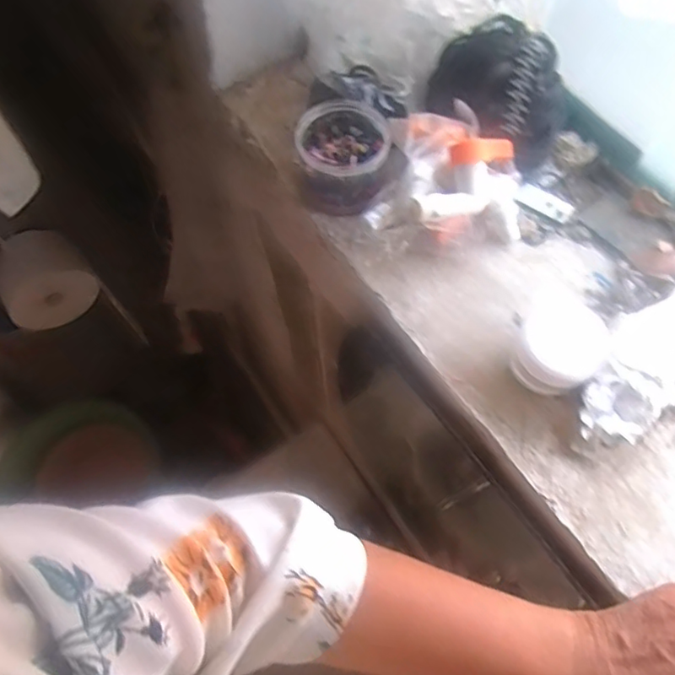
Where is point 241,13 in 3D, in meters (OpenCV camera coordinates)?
(-0.091, -0.307, 0.522)

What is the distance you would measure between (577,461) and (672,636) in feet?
0.440

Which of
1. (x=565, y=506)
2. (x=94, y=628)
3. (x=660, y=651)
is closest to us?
(x=94, y=628)

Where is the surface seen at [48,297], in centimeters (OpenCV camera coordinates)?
(-53.3, -7.4, 101.6)

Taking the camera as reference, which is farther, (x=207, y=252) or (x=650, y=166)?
(x=207, y=252)

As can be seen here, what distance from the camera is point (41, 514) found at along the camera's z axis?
0.246m

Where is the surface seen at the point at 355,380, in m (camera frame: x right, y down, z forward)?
(0.039, 0.093, 1.199)

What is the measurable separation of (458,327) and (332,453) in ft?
2.760

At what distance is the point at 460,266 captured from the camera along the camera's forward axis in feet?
1.619

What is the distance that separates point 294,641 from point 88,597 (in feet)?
0.433

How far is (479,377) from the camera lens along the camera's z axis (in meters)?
0.449

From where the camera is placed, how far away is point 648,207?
495mm

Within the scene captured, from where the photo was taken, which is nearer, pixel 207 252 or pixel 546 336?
pixel 546 336

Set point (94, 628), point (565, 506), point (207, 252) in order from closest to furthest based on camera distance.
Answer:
point (94, 628) < point (565, 506) < point (207, 252)

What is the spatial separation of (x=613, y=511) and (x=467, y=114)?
34.8cm

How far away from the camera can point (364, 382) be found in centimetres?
119.7

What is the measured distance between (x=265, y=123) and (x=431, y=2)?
8.25 inches

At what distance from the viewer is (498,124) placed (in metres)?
0.498

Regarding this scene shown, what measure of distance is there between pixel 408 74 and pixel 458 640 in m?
0.464

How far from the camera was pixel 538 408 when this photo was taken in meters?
0.435

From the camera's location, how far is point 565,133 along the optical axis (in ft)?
1.723

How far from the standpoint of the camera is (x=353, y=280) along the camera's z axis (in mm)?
507

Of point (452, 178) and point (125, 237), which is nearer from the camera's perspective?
point (452, 178)
